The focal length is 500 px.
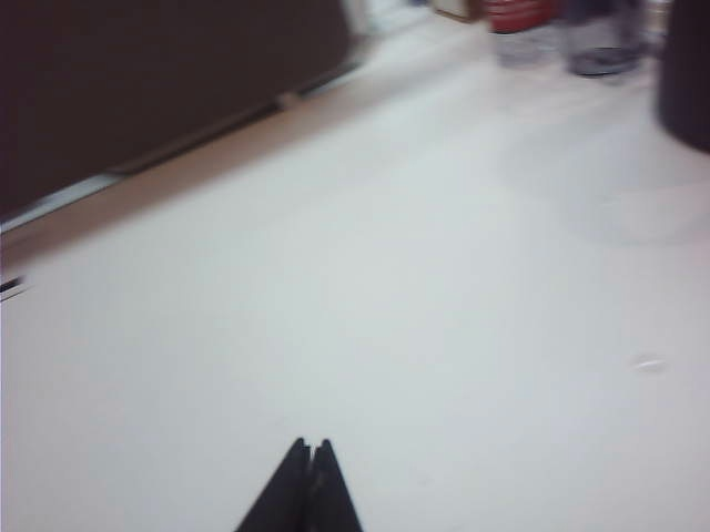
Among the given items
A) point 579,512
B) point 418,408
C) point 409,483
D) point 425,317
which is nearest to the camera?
point 579,512

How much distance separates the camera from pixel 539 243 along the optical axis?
32.5 cm

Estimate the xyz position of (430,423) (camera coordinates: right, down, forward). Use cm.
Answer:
(3.4, 7.9, 24.9)

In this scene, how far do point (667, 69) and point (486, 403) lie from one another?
0.909ft

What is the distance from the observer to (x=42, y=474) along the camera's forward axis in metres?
0.29

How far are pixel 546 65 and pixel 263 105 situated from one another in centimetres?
32.4

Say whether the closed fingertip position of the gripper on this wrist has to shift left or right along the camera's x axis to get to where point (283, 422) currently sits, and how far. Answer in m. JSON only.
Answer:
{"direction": "left", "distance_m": 0.033}

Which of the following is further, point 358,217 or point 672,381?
point 358,217

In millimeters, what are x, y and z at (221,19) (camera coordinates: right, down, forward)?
(-141, -247, 510)

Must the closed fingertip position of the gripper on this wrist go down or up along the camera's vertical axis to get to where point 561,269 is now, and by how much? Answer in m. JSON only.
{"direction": "up", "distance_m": 0.034}

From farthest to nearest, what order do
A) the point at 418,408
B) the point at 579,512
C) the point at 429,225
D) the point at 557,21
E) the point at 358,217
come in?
the point at 557,21 → the point at 358,217 → the point at 429,225 → the point at 418,408 → the point at 579,512

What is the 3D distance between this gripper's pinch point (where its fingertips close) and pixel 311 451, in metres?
0.17

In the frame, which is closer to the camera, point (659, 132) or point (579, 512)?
point (579, 512)

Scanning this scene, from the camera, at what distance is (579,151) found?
15.33 inches

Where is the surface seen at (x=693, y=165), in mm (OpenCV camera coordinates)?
(224, -67, 342)

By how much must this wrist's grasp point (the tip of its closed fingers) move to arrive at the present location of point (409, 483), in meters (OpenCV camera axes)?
(0.031, 0.063, 0.134)

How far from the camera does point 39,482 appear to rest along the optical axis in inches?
11.43

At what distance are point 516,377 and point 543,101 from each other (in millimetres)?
306

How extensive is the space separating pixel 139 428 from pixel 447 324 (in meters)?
0.19

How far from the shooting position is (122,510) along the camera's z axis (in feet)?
0.86

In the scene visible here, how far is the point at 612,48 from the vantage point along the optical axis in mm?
444

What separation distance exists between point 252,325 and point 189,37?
0.33 metres

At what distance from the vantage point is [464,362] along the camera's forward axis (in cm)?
27.2

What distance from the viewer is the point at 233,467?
0.862 ft

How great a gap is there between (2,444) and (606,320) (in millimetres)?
373

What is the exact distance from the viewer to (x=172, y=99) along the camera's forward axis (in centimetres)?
54.0

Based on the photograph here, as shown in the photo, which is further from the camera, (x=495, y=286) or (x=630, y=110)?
(x=630, y=110)
